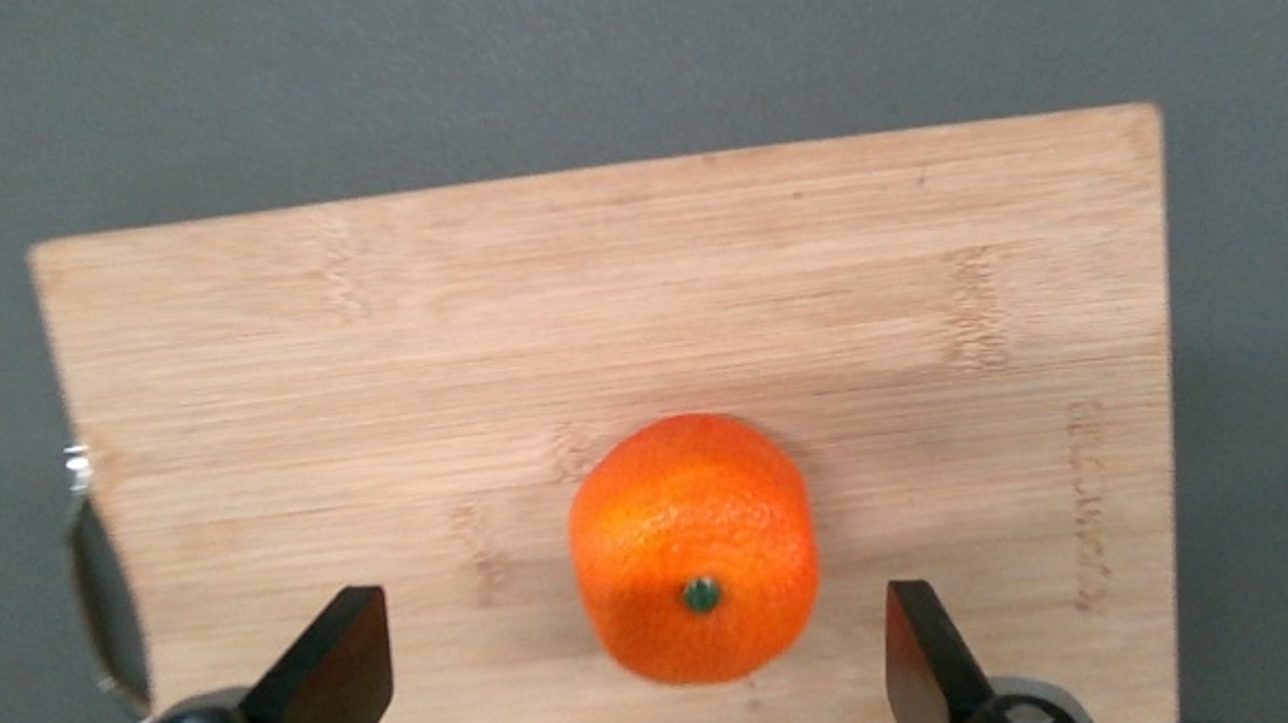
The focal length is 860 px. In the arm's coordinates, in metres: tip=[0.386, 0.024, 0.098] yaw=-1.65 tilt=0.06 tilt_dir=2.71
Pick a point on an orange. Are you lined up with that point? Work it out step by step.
Orange: at (695, 561)
Where the gripper would land: (655, 549)
Gap right in the image ≈ 0.010 m
Gap up in the image ≈ -0.003 m
Image right, in the arm's axes = (cos(yaw), sin(yaw)) = (cos(-1.65), sin(-1.65)) = (-0.079, -0.997)
Image up, in the arm's axes = (-sin(yaw), cos(yaw)) = (0.997, -0.079)
Move = gap right × image right + gap up × image up = 0.010 × (-0.079, -0.997) + (-0.003) × (0.997, -0.079) = (-0.004, -0.010) m
Target = tip + move = (0.386, 0.024) + (-0.004, -0.010) = (0.382, 0.014) m
Distance to move = √((-0.004)² + (-0.010)²) = 0.011 m
Lined up (within 0.02 m)? 0.011 < 0.02, so yes
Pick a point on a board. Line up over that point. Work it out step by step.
Board: at (368, 390)
Where the gripper would land: (655, 549)
Gap right in the image ≈ -0.088 m
Gap up in the image ≈ 0.028 m
Image right, in the arm's axes = (cos(yaw), sin(yaw)) = (cos(-1.65), sin(-1.65)) = (-0.079, -0.997)
Image up, in the arm's axes = (-sin(yaw), cos(yaw)) = (0.997, -0.079)
Move = gap right × image right + gap up × image up = -0.088 × (-0.079, -0.997) + 0.028 × (0.997, -0.079) = (0.035, 0.086) m
Target = tip + move = (0.386, 0.024) + (0.035, 0.086) = (0.421, 0.110) m
Distance to move = √(0.035² + 0.086²) = 0.093 m
Lined up before the move (within 0.02 m)? 0.093 ≥ 0.02, so no
